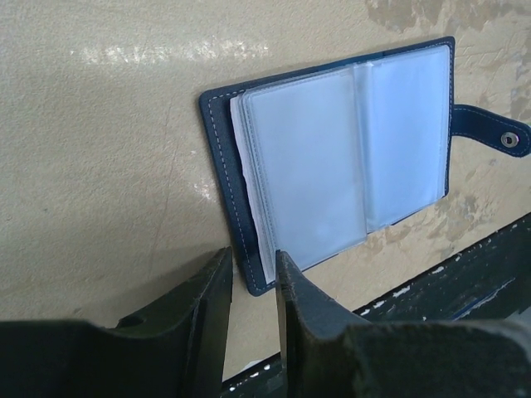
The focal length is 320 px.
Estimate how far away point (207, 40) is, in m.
0.127
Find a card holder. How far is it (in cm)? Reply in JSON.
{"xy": [330, 152], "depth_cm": 16.0}
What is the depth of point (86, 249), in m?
0.126
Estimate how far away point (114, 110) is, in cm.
11.8
